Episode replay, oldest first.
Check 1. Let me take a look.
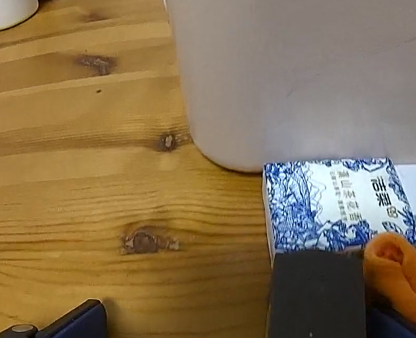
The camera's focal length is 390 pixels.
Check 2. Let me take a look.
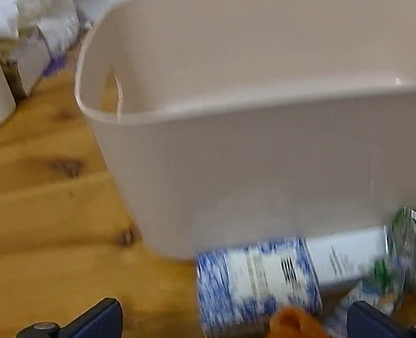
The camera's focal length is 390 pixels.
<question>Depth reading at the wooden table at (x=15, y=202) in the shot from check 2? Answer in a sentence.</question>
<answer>The wooden table at (x=15, y=202) in the shot from check 2 appears at a camera distance of 0.309 m.</answer>
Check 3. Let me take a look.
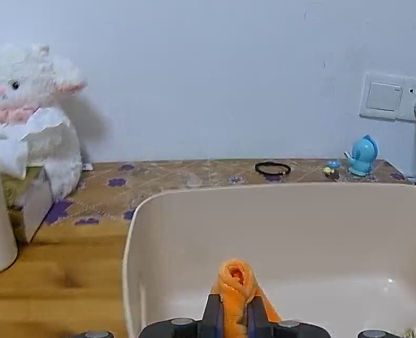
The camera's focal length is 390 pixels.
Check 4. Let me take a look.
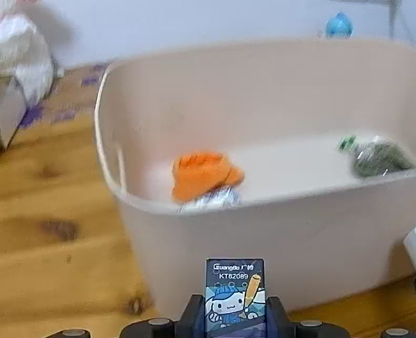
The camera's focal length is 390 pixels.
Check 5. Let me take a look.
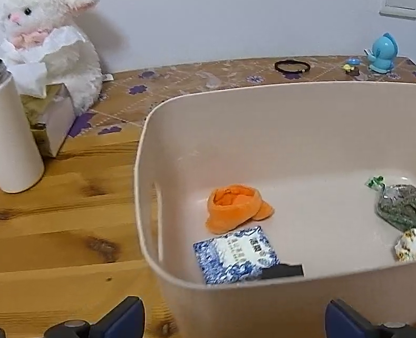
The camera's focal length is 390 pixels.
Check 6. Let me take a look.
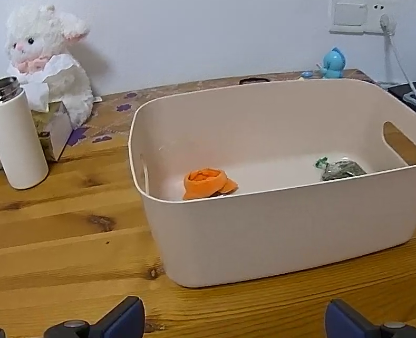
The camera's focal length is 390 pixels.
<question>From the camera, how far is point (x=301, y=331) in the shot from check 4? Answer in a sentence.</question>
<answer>Measured from the camera, point (x=301, y=331) in the shot from check 4 is 0.097 m away.</answer>
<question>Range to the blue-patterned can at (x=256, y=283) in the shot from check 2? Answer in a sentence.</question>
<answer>The estimated depth of the blue-patterned can at (x=256, y=283) in the shot from check 2 from the camera is 0.200 m.</answer>
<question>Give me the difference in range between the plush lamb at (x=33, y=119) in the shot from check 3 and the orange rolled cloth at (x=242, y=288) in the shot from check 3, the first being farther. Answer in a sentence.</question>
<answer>The plush lamb at (x=33, y=119) in the shot from check 3 sits deeper in the scene than the orange rolled cloth at (x=242, y=288) in the shot from check 3, by 0.361 m.</answer>
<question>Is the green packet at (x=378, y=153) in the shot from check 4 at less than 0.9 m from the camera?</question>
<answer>Yes</answer>
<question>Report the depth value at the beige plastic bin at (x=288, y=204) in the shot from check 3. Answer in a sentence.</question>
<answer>The distance between the lens and the beige plastic bin at (x=288, y=204) in the shot from check 3 is 0.352 m.</answer>
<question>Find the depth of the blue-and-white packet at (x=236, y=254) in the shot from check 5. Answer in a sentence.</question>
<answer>The camera is separated from the blue-and-white packet at (x=236, y=254) in the shot from check 5 by 0.319 m.</answer>
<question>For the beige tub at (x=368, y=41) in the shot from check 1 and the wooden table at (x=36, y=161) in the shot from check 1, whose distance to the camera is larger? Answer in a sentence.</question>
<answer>Measured from the camera, the farther of the beige tub at (x=368, y=41) in the shot from check 1 and the wooden table at (x=36, y=161) in the shot from check 1 is the wooden table.</answer>
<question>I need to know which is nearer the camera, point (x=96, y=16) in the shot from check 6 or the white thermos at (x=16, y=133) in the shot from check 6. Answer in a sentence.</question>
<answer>Of point (x=96, y=16) in the shot from check 6 and the white thermos at (x=16, y=133) in the shot from check 6, the lower depth value goes to the white thermos at (x=16, y=133) in the shot from check 6.</answer>
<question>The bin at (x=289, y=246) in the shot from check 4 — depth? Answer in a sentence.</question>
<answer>The camera sees the bin at (x=289, y=246) in the shot from check 4 at a depth of 0.186 m.</answer>
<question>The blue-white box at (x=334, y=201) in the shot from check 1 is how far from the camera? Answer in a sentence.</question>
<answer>From the lens, the blue-white box at (x=334, y=201) in the shot from check 1 is about 0.157 m away.</answer>
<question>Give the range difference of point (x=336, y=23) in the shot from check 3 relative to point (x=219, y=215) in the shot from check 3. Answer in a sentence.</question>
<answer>Along the optical axis, point (x=336, y=23) in the shot from check 3 lies beyond point (x=219, y=215) in the shot from check 3 by 0.290 m.</answer>
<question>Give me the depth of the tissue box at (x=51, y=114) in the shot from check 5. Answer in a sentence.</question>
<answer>Along the camera's viewing axis, the tissue box at (x=51, y=114) in the shot from check 5 is 0.481 m out.</answer>
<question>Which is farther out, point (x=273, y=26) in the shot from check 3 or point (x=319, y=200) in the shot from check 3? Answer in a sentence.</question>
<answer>As for point (x=273, y=26) in the shot from check 3 and point (x=319, y=200) in the shot from check 3, the farther away is point (x=273, y=26) in the shot from check 3.</answer>
